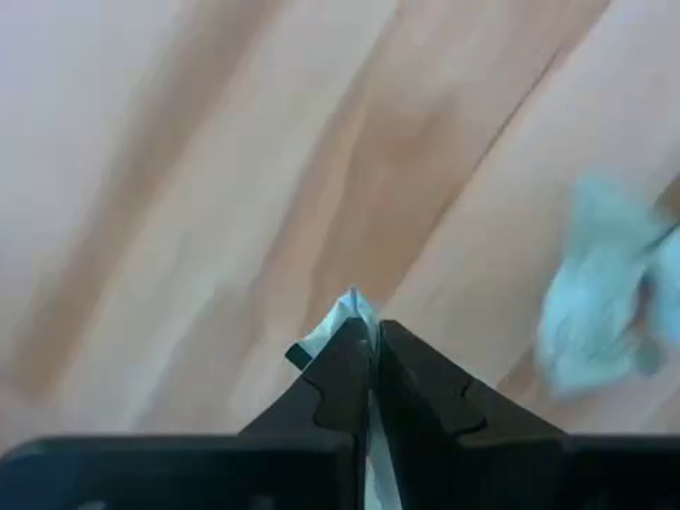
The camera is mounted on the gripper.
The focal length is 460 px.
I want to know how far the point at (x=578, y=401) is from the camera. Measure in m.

0.141 m.

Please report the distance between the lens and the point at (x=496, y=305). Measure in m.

0.132 m.

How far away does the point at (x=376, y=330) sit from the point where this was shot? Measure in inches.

3.9 in.

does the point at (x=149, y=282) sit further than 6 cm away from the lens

Yes.

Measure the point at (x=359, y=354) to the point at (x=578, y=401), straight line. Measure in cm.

9.3 cm.

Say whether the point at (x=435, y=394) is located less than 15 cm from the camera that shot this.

Yes.

